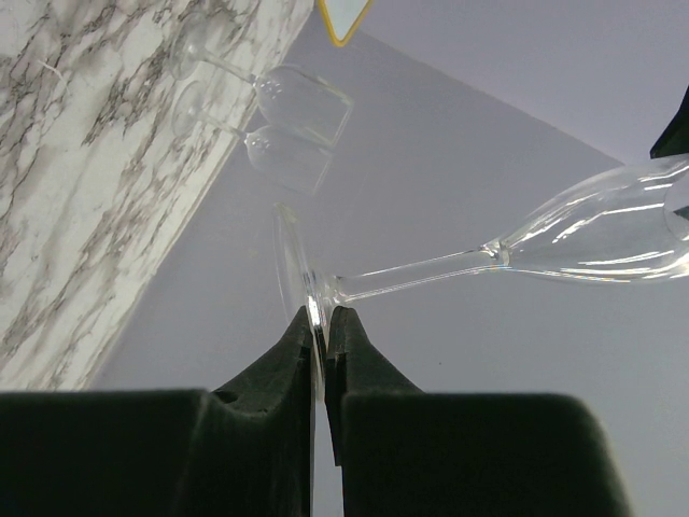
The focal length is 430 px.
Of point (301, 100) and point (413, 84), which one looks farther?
point (413, 84)

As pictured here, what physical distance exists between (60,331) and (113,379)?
21.1 cm

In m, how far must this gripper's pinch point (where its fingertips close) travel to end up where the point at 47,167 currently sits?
0.29

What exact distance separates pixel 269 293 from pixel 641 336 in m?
0.72

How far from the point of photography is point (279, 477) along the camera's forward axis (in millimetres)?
59

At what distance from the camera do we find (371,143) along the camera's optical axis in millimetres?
819

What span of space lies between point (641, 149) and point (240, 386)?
1.04m

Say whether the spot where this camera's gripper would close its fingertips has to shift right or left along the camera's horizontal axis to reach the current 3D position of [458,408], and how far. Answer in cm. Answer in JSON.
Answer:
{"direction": "right", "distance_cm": 1.6}

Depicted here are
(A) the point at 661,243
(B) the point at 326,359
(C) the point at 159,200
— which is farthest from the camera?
(C) the point at 159,200

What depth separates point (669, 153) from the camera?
0.22 metres

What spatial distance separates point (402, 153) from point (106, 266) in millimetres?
558

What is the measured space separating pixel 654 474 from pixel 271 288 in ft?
2.50

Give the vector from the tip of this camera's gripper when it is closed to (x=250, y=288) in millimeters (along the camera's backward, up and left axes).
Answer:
(-558, -28, 154)

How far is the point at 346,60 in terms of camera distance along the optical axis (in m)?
0.85

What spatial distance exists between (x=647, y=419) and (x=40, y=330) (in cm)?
96.6

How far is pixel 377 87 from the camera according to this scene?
0.85 metres

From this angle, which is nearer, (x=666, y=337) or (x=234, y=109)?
(x=234, y=109)

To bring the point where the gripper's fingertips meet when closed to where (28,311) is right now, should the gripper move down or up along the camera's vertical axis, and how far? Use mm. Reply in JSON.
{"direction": "down", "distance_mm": 28}

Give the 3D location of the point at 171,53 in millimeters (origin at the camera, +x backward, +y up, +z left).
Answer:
(-406, 200, 169)

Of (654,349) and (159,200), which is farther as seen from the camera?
(654,349)

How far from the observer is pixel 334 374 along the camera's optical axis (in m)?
0.09

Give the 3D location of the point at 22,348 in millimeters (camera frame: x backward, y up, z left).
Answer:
(-397, -83, 308)

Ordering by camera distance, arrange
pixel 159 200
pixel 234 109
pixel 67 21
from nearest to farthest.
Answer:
pixel 67 21, pixel 159 200, pixel 234 109

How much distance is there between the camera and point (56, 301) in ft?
1.36

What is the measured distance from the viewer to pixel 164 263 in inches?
26.79

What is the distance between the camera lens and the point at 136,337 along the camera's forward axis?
65.5 centimetres

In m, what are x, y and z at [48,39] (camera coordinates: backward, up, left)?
(-0.266, 0.140, 0.189)
